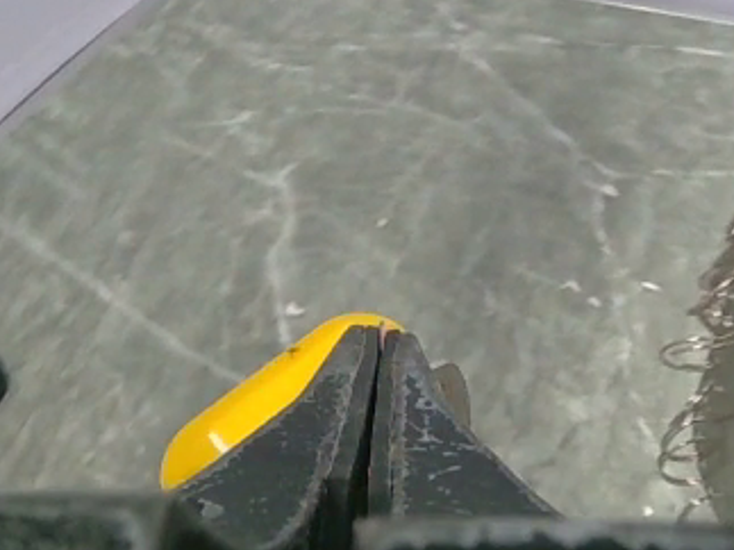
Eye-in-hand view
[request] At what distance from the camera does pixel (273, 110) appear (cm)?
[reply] 59.3 cm
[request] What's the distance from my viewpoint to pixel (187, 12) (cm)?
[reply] 68.5 cm
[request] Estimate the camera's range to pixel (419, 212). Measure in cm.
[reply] 51.4 cm
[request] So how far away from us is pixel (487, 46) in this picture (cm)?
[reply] 61.9 cm
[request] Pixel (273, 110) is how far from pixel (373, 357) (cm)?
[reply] 48.4 cm
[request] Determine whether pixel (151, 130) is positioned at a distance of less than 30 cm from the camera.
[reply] no
